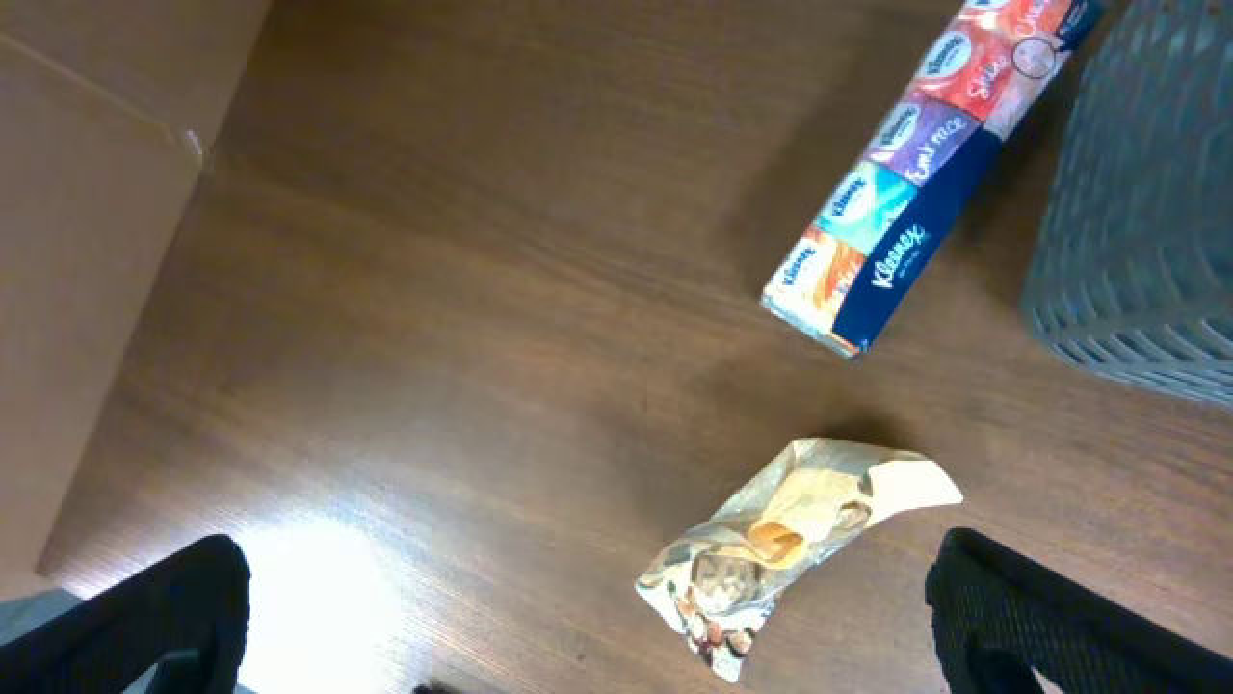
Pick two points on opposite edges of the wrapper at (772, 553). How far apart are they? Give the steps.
Actual size ≈ 17.2 cm
Opposite edges: (676, 630), (900, 452)
Size in pixels = √((900 - 676)² + (630 - 452)²) = 286 px
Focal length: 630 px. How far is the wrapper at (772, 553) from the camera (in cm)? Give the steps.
Distance from the camera = focal length × actual size / size in pixels = 630 × 17.2 / 286 = 37.9 cm
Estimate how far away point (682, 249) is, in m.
0.47
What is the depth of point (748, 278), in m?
0.45
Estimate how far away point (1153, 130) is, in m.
0.27
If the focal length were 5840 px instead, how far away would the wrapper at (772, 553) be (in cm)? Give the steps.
Distance from the camera = focal length × actual size / size in pixels = 5840 × 17.2 / 286 = 351.2 cm
